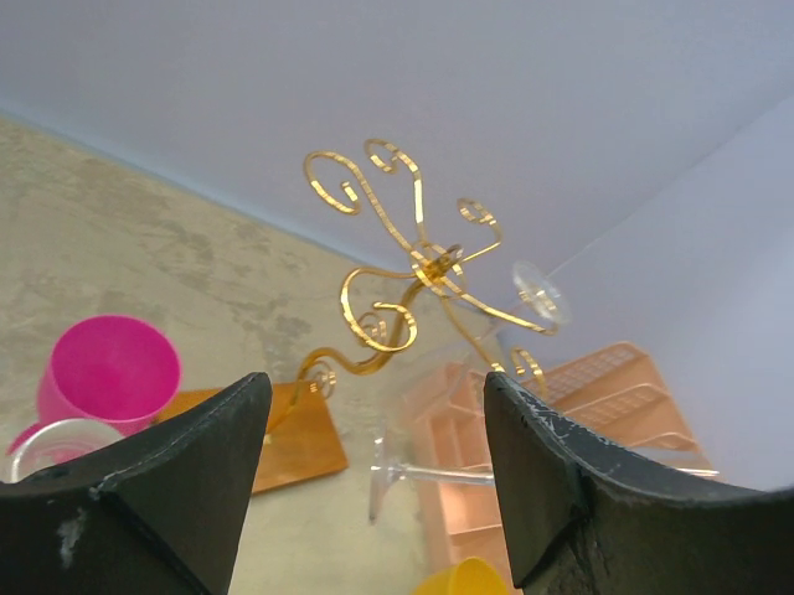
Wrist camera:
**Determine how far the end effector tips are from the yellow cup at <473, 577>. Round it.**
38cm.

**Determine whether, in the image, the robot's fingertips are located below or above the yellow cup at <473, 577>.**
Above.

